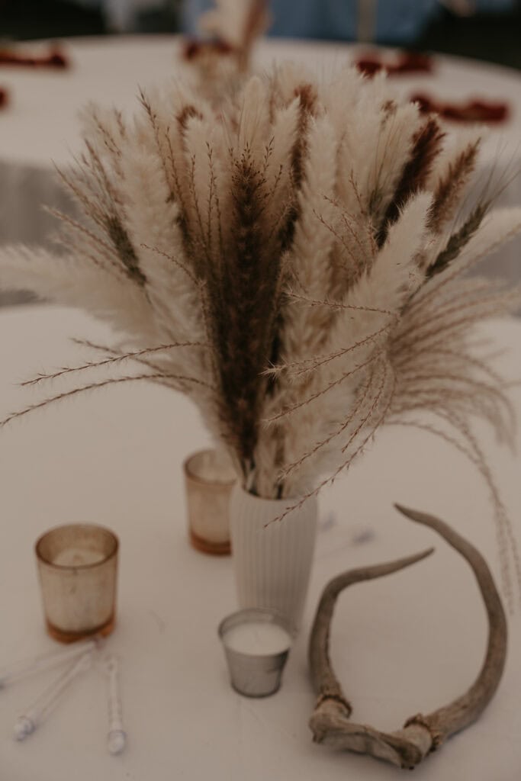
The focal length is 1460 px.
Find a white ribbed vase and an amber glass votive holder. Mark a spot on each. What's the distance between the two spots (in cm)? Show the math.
White ribbed vase: at (271, 553), depth ≈ 124.4 cm
Amber glass votive holder: at (78, 580), depth ≈ 123.5 cm
Offset across the image ≈ 16.5 cm
Depth offset = 124.4 − 123.5 = 0.9 cm
Straight-line distance = √(offset across the image² + depth offset²) = √(16.5² + 0.9²) = 16.5 cm
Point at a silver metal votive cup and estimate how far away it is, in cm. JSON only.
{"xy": [252, 663], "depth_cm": 118.7}
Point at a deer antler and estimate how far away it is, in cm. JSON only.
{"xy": [417, 724], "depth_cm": 115.2}
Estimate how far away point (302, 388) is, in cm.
116.7
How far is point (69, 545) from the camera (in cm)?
129.9
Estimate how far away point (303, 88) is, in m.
1.135
